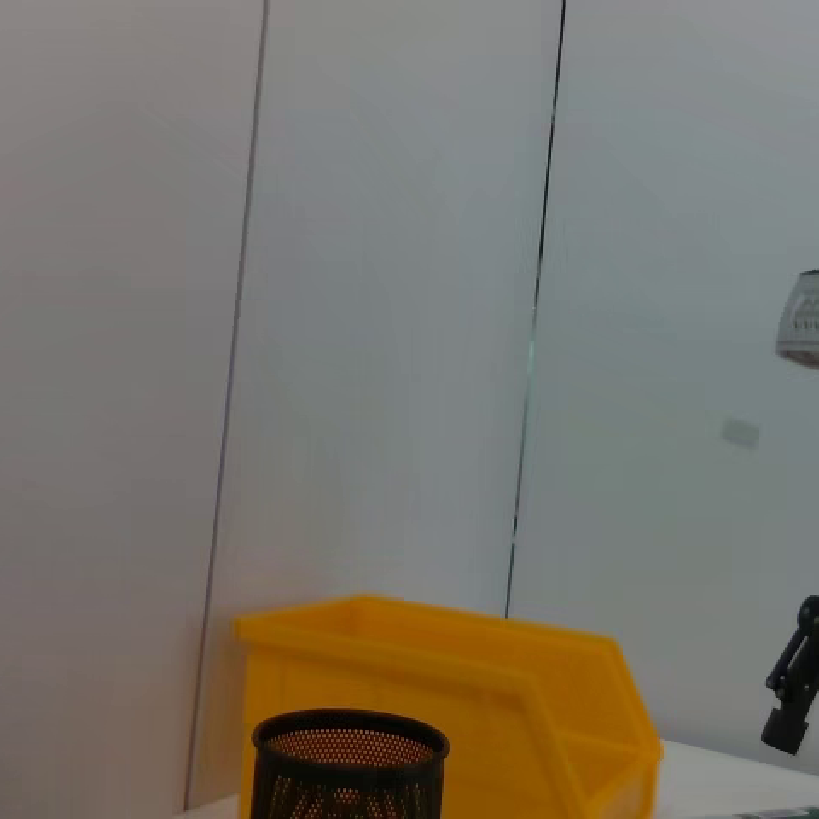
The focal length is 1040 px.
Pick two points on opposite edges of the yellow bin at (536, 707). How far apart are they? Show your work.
Actual size ≈ 23.3 cm
Edges: (246, 708), (644, 708)
Size in the image = 644 - 246 = 398 px
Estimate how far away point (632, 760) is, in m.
0.596
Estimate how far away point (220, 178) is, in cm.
61.4
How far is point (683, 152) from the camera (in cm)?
93.4
